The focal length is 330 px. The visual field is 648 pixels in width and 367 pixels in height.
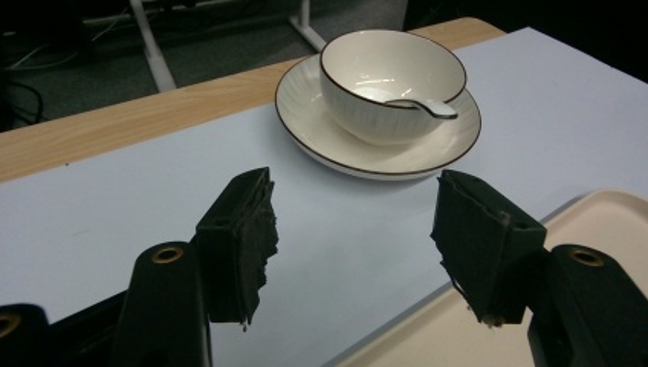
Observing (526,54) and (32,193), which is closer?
(32,193)

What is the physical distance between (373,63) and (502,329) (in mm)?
233

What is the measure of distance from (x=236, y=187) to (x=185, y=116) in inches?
11.47

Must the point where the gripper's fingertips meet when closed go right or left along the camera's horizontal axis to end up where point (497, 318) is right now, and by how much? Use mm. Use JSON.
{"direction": "right", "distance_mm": 32}

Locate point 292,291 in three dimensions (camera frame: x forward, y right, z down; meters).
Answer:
(0.212, -0.020, 0.069)

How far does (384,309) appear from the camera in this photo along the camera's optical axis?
207mm

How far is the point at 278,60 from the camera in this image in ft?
5.184

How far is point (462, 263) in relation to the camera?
0.291 ft

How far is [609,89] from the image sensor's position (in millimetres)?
389

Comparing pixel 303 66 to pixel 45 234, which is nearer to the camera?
pixel 45 234

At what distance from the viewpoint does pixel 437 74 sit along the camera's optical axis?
0.282m

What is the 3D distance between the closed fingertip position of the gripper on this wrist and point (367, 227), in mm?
137

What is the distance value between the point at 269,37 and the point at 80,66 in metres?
0.878

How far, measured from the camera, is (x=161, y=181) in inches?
10.41

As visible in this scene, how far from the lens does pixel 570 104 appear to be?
36.4 centimetres

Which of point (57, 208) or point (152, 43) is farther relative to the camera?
point (152, 43)

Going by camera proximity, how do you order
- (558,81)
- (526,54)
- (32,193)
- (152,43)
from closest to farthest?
(32,193)
(558,81)
(526,54)
(152,43)

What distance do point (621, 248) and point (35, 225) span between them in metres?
0.423

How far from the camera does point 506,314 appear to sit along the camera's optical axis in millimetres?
78

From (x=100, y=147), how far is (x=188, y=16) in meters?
1.854

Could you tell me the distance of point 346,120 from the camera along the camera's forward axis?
0.253 m

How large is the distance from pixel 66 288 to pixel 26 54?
187.0cm

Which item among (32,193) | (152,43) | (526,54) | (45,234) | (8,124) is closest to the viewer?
(45,234)

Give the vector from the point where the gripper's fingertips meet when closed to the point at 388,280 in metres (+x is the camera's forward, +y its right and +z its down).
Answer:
(0.106, 0.033, 0.057)

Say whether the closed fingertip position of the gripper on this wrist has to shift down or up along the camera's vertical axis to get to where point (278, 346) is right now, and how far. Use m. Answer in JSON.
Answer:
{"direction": "down", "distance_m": 0.086}

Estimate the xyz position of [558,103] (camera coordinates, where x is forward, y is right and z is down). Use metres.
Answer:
(0.364, 0.259, -0.089)

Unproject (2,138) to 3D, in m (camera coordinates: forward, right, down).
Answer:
(0.310, -0.303, -0.043)
